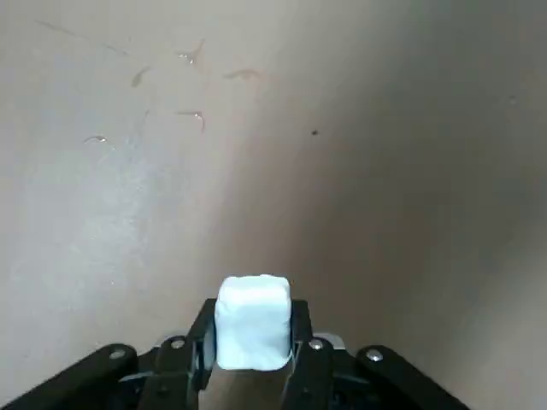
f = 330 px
Input: Straight-line distance, point (389,56) to the modeling clay sample @ (251,321)? No need to be exact.
Output: 197mm
Input: Along the viewing direction, how far away is the modeling clay sample @ (251,321)? No need to be exact.
Output: 137mm
Input: So which is further, point (389,56) or point (185,342)?
Output: Point (389,56)
Input: Checking: how far is point (345,222) from my camera right now? No need to be exact.
Output: 240mm
Input: Give me the range from the camera to point (185,153). No need to be exact.
Output: 231mm
Input: Which is at a greater distance from the camera, point (135,383) or point (383,184)?
Output: Point (383,184)
